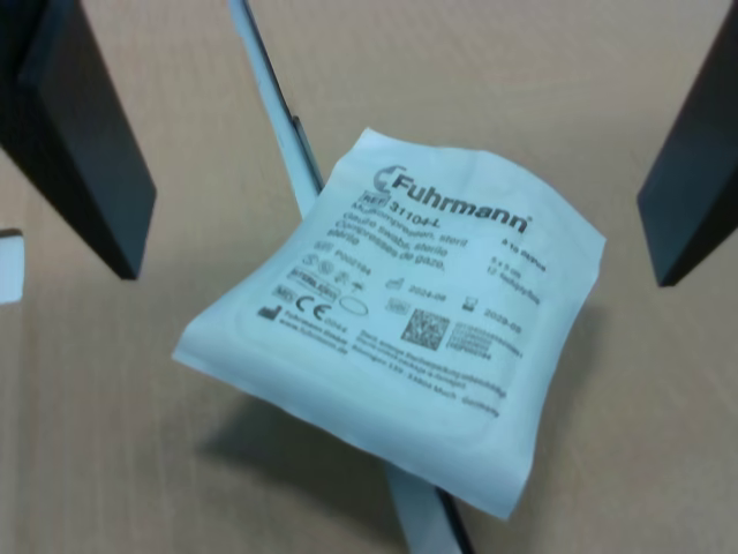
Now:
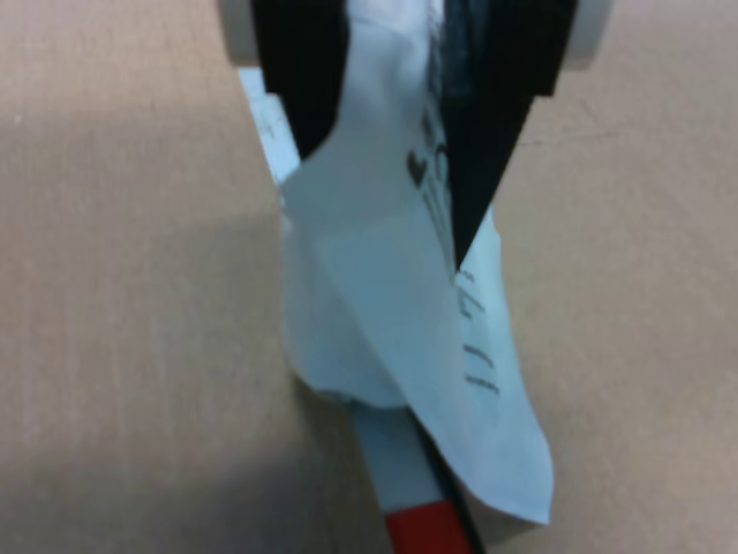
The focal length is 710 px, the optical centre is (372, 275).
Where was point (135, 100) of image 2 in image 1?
[219, 236]
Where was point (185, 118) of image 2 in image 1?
[258, 249]
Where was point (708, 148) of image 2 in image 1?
hidden
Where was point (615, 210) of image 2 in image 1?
[601, 314]
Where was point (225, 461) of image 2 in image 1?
[302, 535]
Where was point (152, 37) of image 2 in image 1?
[229, 175]
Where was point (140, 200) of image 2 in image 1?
hidden
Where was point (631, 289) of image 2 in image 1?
[611, 385]
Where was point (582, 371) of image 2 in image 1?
[569, 457]
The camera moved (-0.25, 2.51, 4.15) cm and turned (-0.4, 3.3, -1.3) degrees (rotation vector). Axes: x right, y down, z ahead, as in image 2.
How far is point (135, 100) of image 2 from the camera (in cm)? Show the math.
Match in image 1: (219, 236)
Lens distortion: small
Without the rotation = (219, 236) rotated by (0.4, -3.3, 1.3) degrees = (177, 226)
Parallax in y = 226 - 100 = 126 px
Pixels from centre = 226 - 275 = -49 px
Depth = (focal length · move down - pixels from centre · move ahead) / parallax = (710 · 2.51 - (-49) · 4.15) / 126 = (1782.1 - (-203.35)) / 126 = 1985.45 / 126 = 15.8 cm
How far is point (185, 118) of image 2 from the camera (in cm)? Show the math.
Match in image 1: (258, 249)
Lens distortion: small
Without the rotation = (258, 249) rotated by (0.4, -3.3, 1.3) degrees = (216, 241)
Parallax in y = 241 - 118 = 123 px
Pixels from centre = 241 - 275 = -34 px
Depth = (focal length · move down - pixels from centre · move ahead) / parallax = (710 · 2.51 - (-34) · 4.15) / 123 = (1782.1 - (-141.1)) / 123 = 1923.2 / 123 = 15.6 cm
